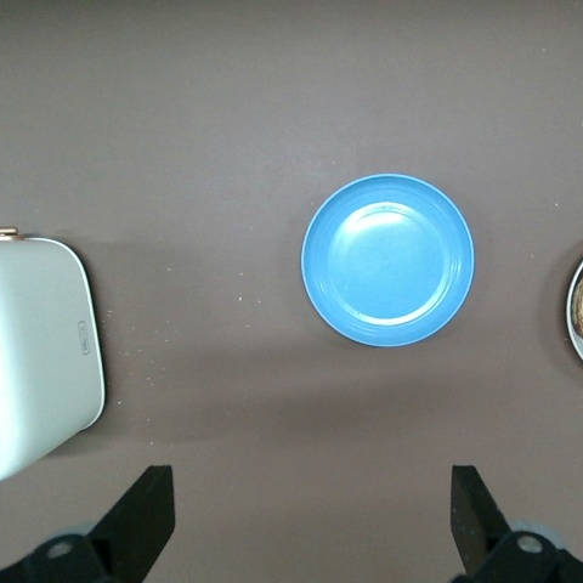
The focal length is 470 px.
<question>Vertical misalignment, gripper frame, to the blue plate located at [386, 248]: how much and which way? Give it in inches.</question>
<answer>3.3 up</answer>
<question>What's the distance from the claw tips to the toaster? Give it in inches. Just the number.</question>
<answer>15.2</answer>
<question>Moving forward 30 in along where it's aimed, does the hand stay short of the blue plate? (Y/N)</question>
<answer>N</answer>
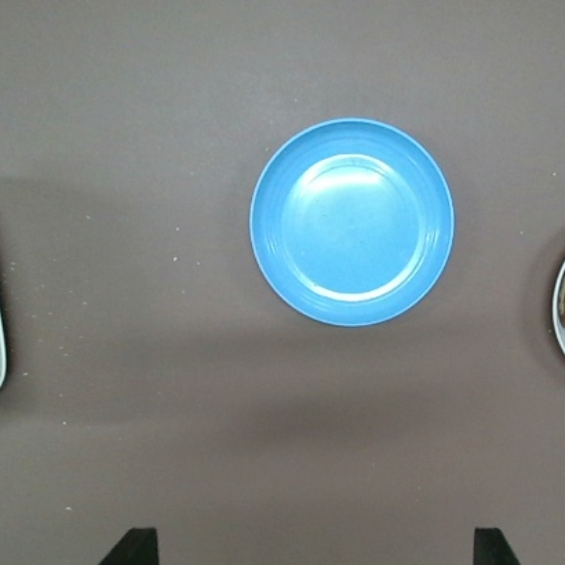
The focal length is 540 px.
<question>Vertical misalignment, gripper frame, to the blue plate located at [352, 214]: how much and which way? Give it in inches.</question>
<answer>6.0 up</answer>
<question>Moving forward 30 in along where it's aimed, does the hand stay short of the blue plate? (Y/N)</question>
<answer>N</answer>
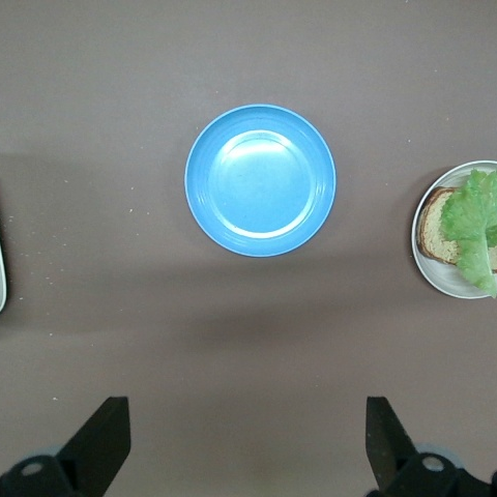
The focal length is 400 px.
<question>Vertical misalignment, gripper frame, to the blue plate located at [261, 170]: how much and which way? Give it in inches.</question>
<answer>5.5 up</answer>
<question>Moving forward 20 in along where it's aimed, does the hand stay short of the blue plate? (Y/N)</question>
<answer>N</answer>
